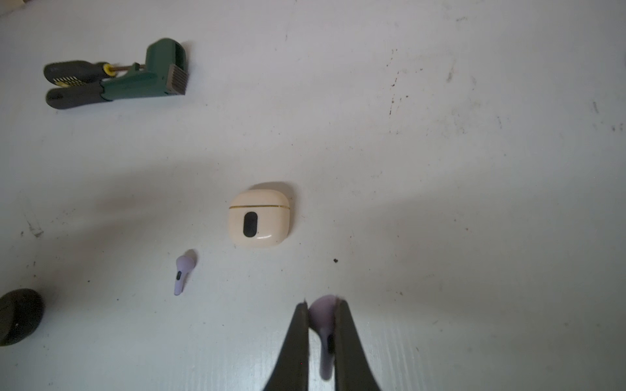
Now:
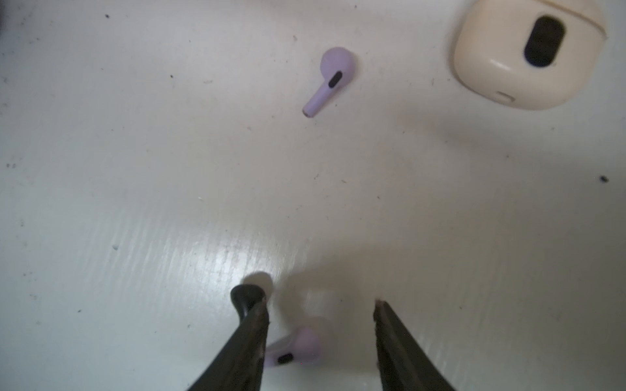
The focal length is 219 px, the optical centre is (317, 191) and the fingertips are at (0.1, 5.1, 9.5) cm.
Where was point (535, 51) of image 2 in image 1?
[248, 230]
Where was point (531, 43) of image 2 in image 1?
[246, 227]
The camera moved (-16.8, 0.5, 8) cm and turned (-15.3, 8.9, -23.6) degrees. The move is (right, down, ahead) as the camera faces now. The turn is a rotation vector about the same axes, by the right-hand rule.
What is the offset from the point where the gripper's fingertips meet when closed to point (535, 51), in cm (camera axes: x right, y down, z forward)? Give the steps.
In image 1: (248, 230)
Lens distortion: small
With the camera's turn undone = (248, 230) rotated by (15.3, -8.9, 23.6) degrees = (210, 133)
Parallax in x = 210 - 535 = -325 px
Pixels from centre = 210 - 317 = -107 px
Depth = (focal length · move right - pixels from centre · move ahead) / parallax = (219 · (-16.8) - (-107) · 8) / (-325) = (-3679.2 - (-856)) / (-325) = -2823.2 / (-325) = 8.7 cm
Right of the camera ≈ 8.7 cm
Down from the camera ≈ -5.2 cm
Offset = (right, down, depth) - fingertips = (8.7, -5.2, 8.7) - (0.1, 5.1, 9.5) = (8.6, -10.3, -0.8) cm
Would the fingertips close on that exact spot? no
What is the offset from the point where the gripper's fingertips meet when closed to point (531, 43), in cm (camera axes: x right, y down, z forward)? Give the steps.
In image 1: (246, 227)
Lens distortion: small
With the camera's turn undone = (246, 227) rotated by (15.3, -8.9, 23.6) degrees = (209, 129)
Parallax in x = 209 - 531 = -322 px
Pixels from centre = 209 - 317 = -108 px
Depth = (focal length · move right - pixels from centre · move ahead) / parallax = (219 · (-16.8) - (-108) · 8) / (-322) = (-3679.2 - (-864)) / (-322) = -2815.2 / (-322) = 8.7 cm
Right of the camera ≈ 8.5 cm
Down from the camera ≈ -5.5 cm
Offset = (right, down, depth) - fingertips = (8.5, -5.5, 8.7) - (0.1, 5.1, 9.5) = (8.4, -10.6, -0.8) cm
Would the fingertips close on that exact spot? no
